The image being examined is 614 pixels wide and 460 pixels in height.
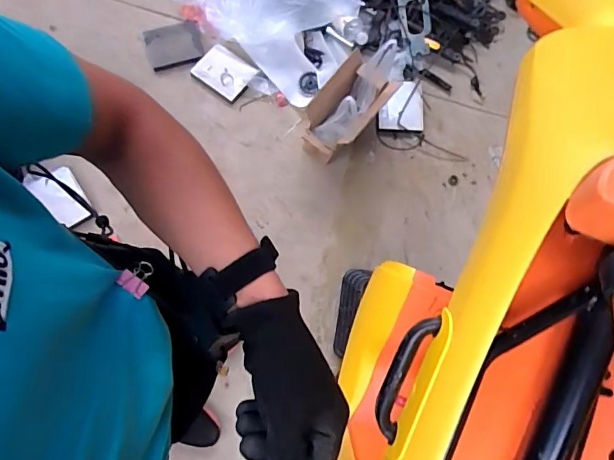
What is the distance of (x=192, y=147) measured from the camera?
0.369 metres

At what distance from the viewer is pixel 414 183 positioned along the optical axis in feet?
5.019

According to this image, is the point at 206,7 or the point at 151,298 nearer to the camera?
the point at 151,298

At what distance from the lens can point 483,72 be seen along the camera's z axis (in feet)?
5.455

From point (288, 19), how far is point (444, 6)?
23.13 inches

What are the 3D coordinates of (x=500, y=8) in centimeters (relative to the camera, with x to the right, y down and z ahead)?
(73.9, -85.0, 175.7)

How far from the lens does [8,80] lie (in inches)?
9.97

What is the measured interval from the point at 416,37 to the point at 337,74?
0.411 metres

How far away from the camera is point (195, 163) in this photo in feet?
1.210

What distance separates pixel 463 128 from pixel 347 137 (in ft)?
1.714

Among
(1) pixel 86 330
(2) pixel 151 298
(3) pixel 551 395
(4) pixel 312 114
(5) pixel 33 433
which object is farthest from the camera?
(4) pixel 312 114

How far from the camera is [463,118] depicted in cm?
160.8

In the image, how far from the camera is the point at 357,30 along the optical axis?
4.985 ft

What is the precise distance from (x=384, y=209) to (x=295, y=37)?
0.638m

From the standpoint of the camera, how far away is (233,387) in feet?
4.304

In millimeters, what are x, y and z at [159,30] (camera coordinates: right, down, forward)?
(-519, -701, 1597)

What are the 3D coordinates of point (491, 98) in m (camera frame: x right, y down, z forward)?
(0.654, -0.469, 1.641)

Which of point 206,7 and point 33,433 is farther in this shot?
point 206,7

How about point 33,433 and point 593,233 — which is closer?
point 33,433

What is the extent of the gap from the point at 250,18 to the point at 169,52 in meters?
0.314

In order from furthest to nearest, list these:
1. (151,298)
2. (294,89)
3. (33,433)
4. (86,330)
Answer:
(294,89), (151,298), (86,330), (33,433)

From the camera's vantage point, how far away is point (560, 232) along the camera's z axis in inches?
20.64

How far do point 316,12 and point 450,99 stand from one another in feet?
1.811
